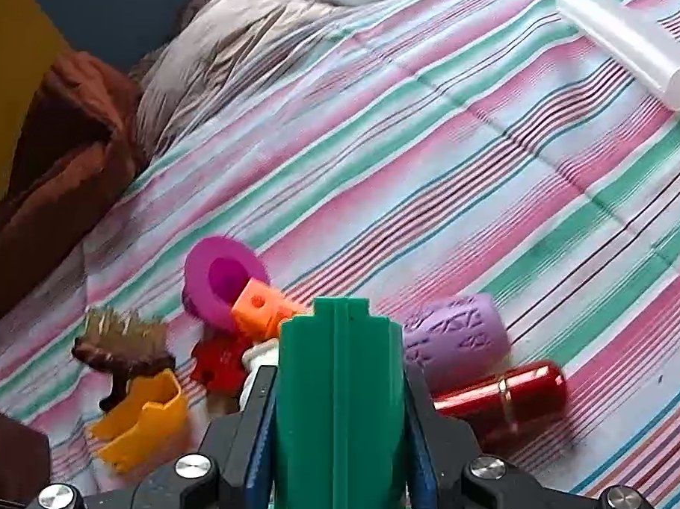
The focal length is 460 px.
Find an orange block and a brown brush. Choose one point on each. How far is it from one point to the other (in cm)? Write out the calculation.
Orange block: at (263, 307), depth ≈ 21.3 cm
Brown brush: at (125, 348), depth ≈ 23.2 cm
Gap in the image plane ≈ 8.6 cm
Depth gap = 23.2 - 21.3 = 1.9 cm
Distance = sqrt(gap in the image plane^2 + depth gap^2) = sqrt(8.6^2 + 1.9^2) = 8.8 cm
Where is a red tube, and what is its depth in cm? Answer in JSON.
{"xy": [504, 405], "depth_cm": 15.0}
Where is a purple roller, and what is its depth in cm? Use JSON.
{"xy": [453, 341], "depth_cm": 17.3}
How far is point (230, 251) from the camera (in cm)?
25.8
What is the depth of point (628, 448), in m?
0.137
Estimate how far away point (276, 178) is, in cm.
32.6
